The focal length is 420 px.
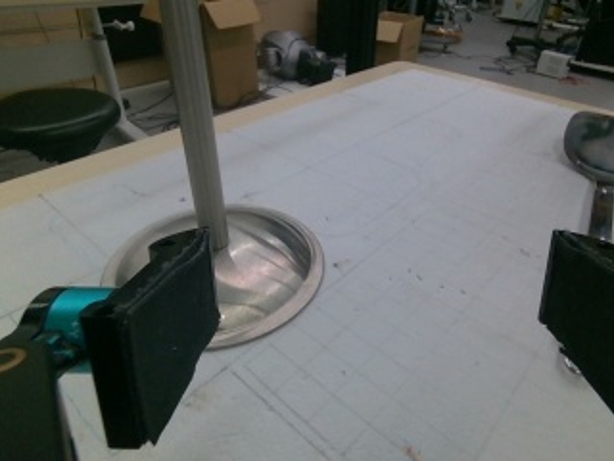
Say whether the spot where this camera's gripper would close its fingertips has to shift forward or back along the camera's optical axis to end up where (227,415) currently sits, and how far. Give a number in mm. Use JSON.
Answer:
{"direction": "forward", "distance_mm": 96}

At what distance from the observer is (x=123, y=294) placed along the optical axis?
0.07 m

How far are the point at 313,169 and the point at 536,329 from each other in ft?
0.81

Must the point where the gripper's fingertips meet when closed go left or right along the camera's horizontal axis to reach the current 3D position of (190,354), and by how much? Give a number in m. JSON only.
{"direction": "left", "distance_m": 0.042}

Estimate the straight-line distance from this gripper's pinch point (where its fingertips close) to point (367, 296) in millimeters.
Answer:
166

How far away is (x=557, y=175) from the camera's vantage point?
0.41 meters

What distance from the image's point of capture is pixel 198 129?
236 mm

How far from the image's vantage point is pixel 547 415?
203 mm

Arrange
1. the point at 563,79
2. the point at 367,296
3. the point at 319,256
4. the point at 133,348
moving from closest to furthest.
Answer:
the point at 133,348, the point at 367,296, the point at 319,256, the point at 563,79

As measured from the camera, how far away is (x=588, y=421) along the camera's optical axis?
0.20 metres

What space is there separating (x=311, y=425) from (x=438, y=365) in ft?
0.26

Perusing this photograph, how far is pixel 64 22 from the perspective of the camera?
1.89 m

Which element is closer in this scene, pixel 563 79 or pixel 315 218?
pixel 315 218

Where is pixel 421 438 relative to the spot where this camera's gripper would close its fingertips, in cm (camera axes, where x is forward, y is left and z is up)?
(8.3, -3.7, -9.3)

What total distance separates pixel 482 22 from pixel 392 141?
16.081 ft

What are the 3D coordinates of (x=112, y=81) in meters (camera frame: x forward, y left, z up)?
(1.843, 0.830, 0.638)

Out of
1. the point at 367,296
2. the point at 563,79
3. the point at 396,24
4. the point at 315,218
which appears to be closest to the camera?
the point at 367,296

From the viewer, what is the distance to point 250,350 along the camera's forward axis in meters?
0.24

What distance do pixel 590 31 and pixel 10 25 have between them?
3518mm

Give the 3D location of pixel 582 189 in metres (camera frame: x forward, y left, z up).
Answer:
(0.387, -0.270, 0.040)

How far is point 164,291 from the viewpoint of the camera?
0.08 meters

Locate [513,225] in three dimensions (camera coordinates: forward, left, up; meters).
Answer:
(0.337, -0.173, 0.004)

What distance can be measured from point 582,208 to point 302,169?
0.864 ft

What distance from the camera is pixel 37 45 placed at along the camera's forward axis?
1845 mm

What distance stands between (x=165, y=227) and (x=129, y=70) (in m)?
2.37

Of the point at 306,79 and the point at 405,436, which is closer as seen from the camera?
the point at 405,436

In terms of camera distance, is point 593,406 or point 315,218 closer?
point 593,406
